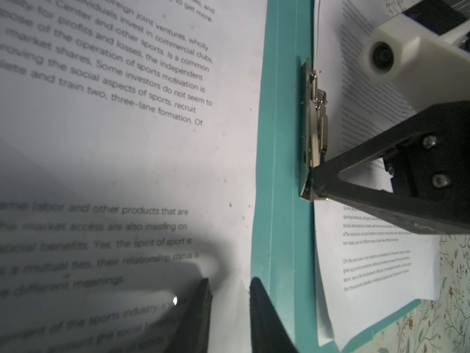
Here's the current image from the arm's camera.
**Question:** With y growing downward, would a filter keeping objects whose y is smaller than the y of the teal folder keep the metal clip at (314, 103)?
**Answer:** Yes.

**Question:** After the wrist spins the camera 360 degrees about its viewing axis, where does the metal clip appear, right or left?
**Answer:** Right.

